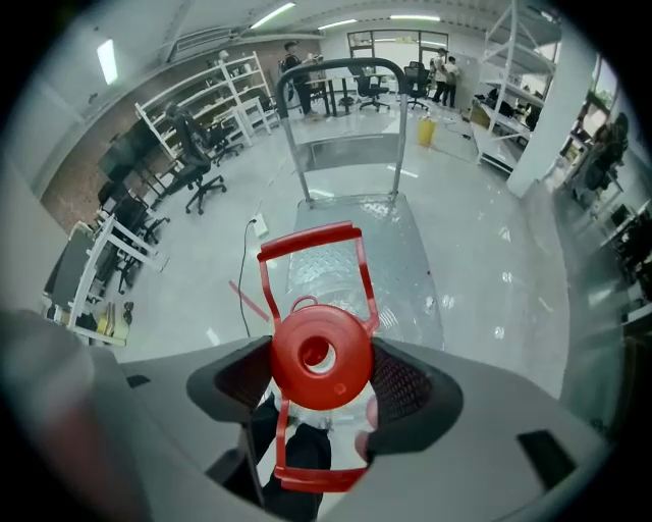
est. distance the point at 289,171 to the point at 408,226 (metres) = 1.363
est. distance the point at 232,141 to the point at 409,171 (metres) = 3.905
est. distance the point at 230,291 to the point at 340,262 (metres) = 0.776
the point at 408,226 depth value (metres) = 0.706
